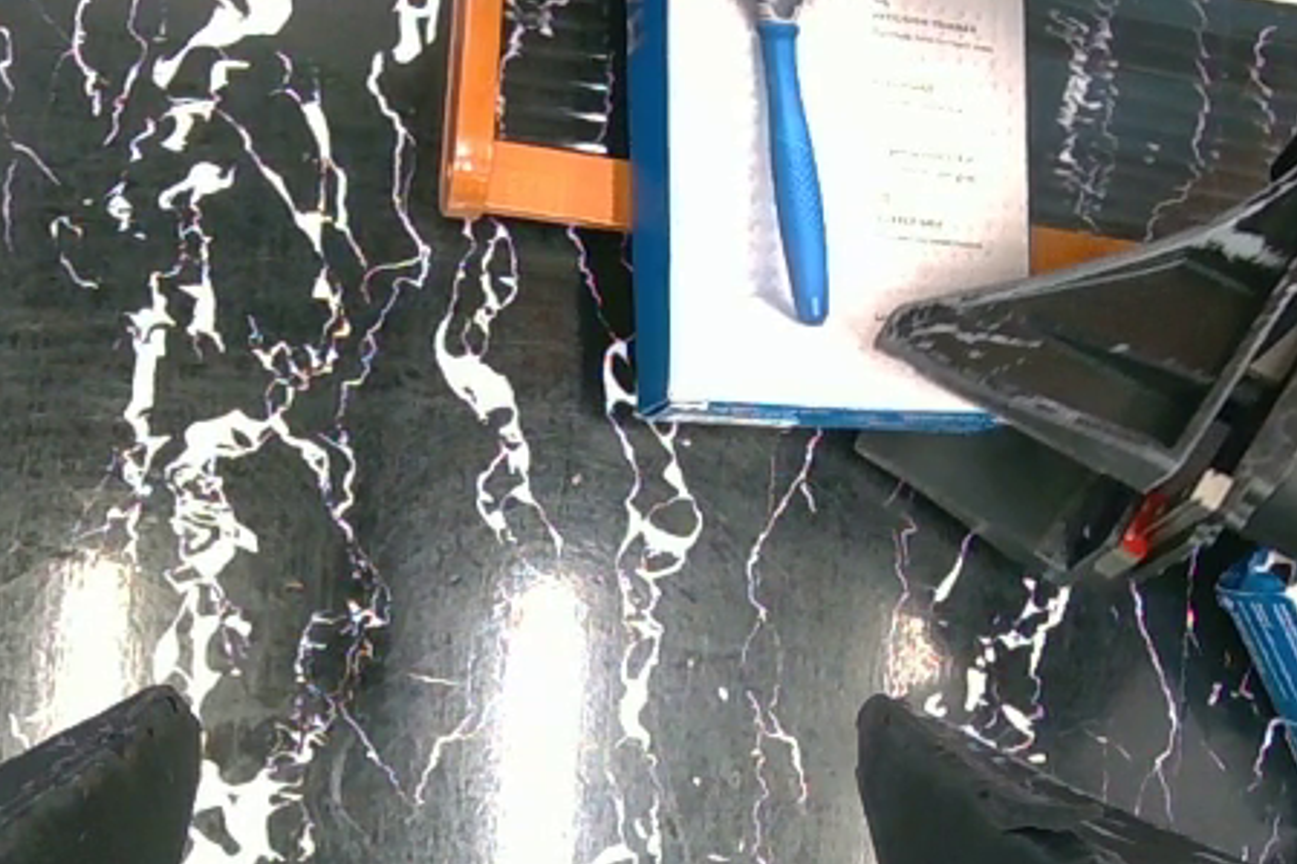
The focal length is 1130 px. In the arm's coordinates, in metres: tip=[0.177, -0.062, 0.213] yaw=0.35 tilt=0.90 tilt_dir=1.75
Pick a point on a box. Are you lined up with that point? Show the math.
Box: pixel (908, 44)
Where the gripper would land, going straight down: (405, 648)
Offset right in the image ≈ 0.138 m
Offset up in the image ≈ 0.176 m
Image right, in the arm's axes = (cos(yaw), sin(yaw)) = (cos(0.35), sin(0.35)) = (0.939, 0.343)
Image up, in the arm's axes = (-sin(yaw), cos(yaw)) = (-0.343, 0.939)
Move = offset right * image right + offset up * image up = 0.138 * (0.939, 0.343) + 0.176 * (-0.343, 0.939) = (0.069, 0.213) m
Target = tip + move = (0.177, -0.062) + (0.069, 0.213) = (0.246, 0.151) m
Length of the move = sqrt(0.069^2 + 0.213^2) = 0.224 m
Lined up (within 0.02 m)? 0.224 >= 0.02, so no
